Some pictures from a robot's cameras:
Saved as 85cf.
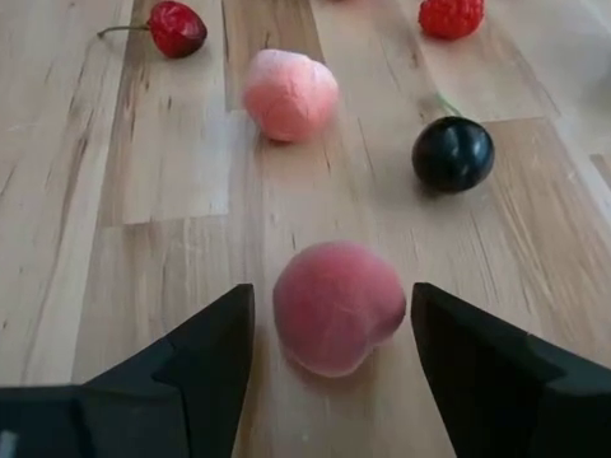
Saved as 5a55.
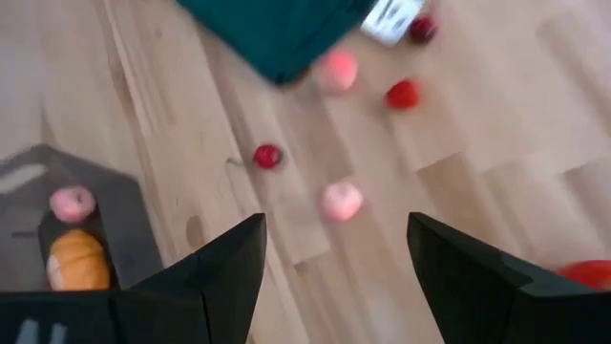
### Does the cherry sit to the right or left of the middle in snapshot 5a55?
right

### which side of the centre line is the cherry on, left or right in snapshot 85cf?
left

